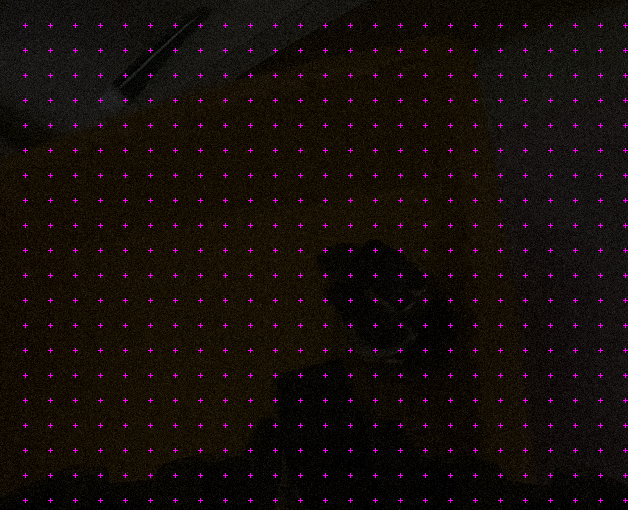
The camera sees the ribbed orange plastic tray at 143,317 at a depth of 0.29 m.
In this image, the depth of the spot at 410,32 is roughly 0.32 m.
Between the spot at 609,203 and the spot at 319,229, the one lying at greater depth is the spot at 319,229.
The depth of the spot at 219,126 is 0.26 m.
